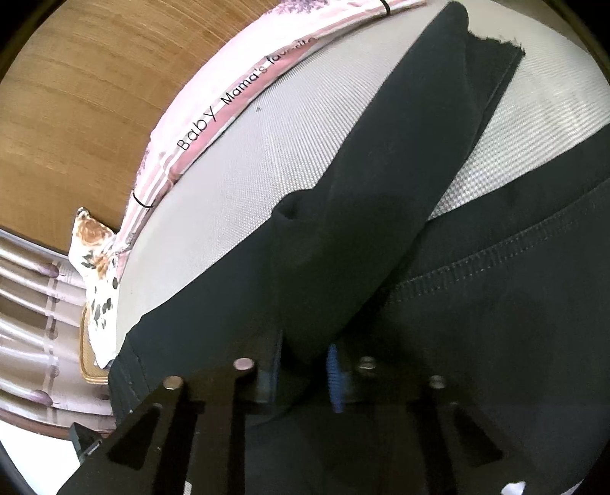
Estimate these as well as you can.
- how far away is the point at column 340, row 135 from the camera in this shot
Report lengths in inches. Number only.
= 6.8
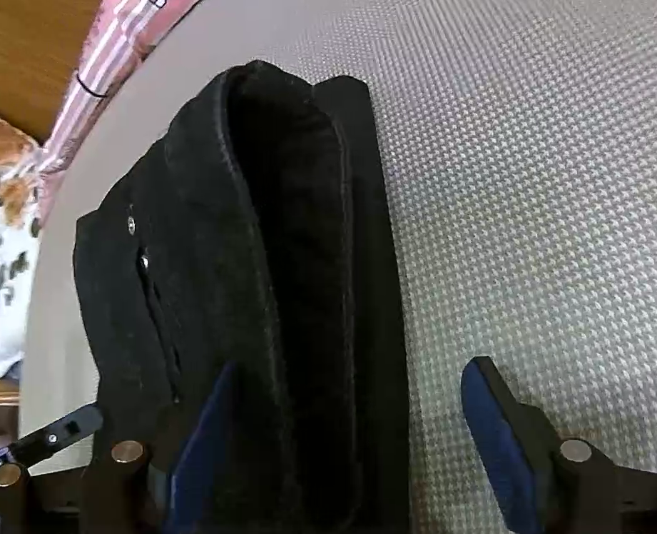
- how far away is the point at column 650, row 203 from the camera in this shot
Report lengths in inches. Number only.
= 4.0
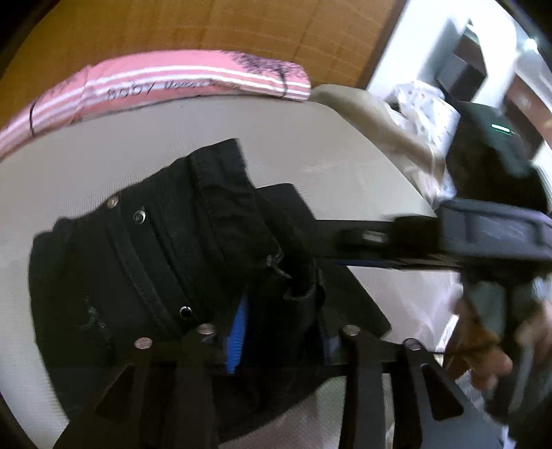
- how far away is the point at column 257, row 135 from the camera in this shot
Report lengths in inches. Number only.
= 13.0
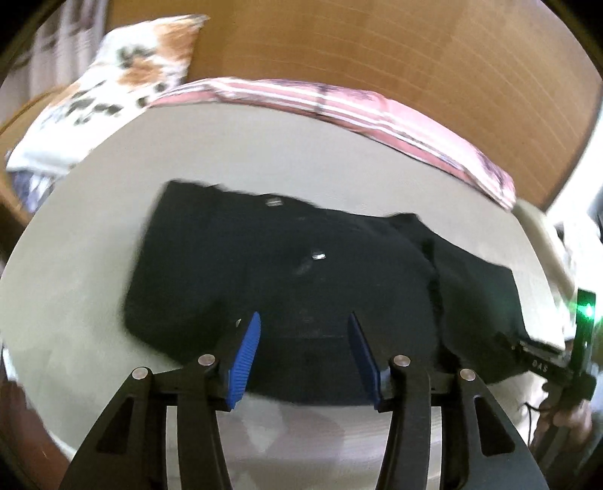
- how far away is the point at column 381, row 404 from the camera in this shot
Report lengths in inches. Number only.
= 2.5
